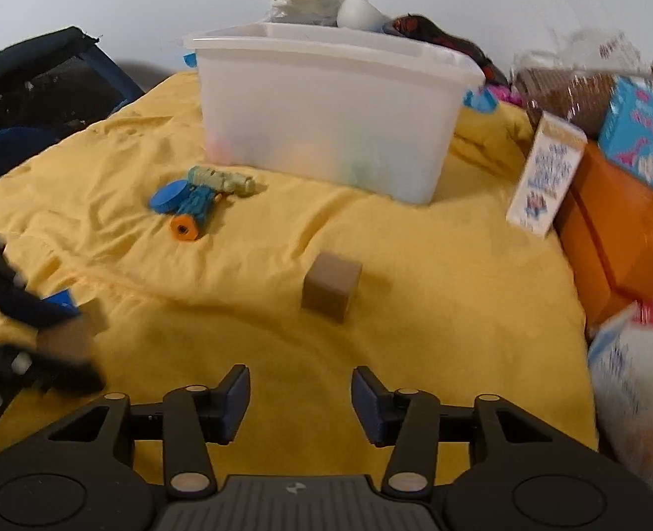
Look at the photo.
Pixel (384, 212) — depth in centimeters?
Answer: 31.3 cm
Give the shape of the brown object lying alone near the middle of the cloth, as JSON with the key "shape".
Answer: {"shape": "rectangular block"}
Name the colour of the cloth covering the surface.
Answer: The cloth is yellow.
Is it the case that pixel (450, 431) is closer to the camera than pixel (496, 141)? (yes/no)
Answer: Yes
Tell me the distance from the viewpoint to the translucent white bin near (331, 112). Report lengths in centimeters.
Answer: 29.1 cm
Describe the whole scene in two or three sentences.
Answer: A black gripper reaches over a surface covered with wrinkled cloth, where a small brown block and a few colourful toy-like pieces lie. A translucent plastic bin stands at the back, with boxes and bags on the right. Part of another dark gripper or arm shows at the left edge, next to another block.
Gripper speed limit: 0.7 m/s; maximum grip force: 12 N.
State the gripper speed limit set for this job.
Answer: The gripper speed limit is 0.7 m/s.
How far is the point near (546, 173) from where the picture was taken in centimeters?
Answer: 29.8 cm
